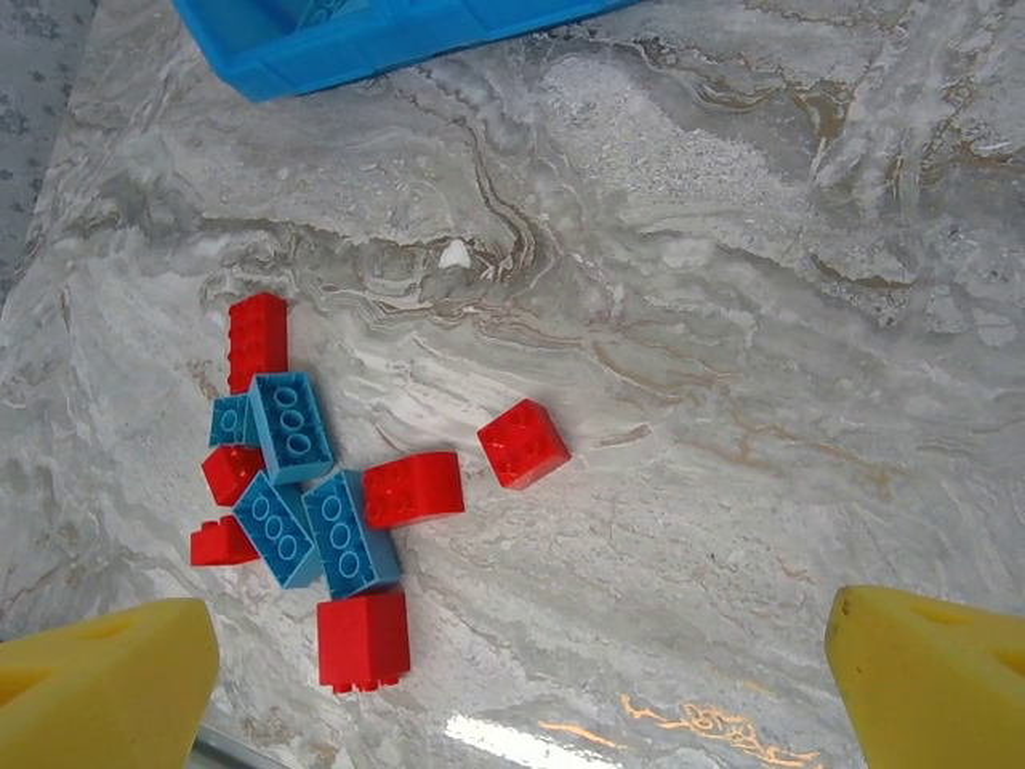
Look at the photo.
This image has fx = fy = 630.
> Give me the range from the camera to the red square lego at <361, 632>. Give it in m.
It's roughly 0.295 m from the lens.
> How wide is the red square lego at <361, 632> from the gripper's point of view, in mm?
About 42 mm, judging by the image.
